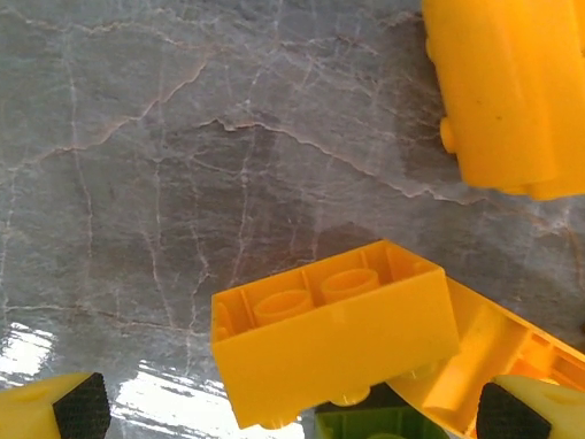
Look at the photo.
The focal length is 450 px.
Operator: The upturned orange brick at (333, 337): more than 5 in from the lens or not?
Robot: No
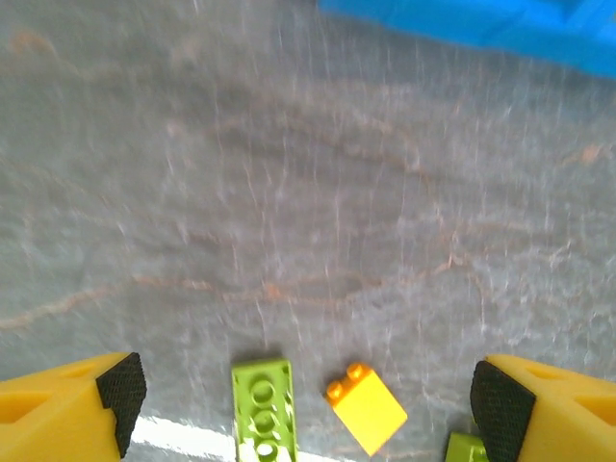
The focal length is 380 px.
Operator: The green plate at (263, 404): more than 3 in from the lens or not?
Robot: Yes
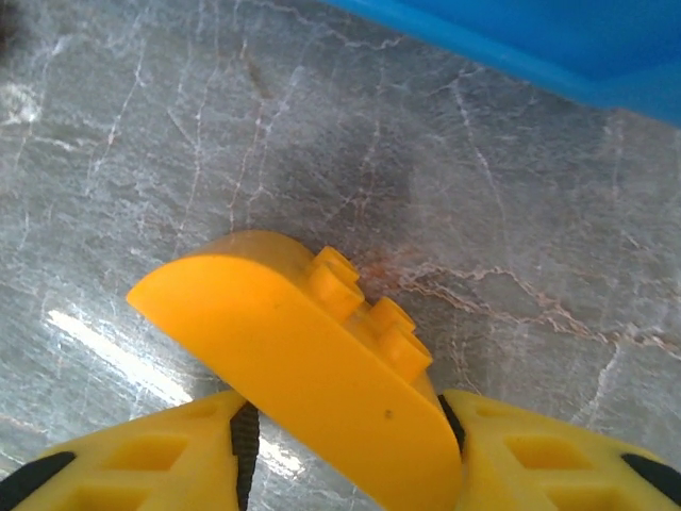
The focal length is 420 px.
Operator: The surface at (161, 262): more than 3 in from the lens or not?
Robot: Yes
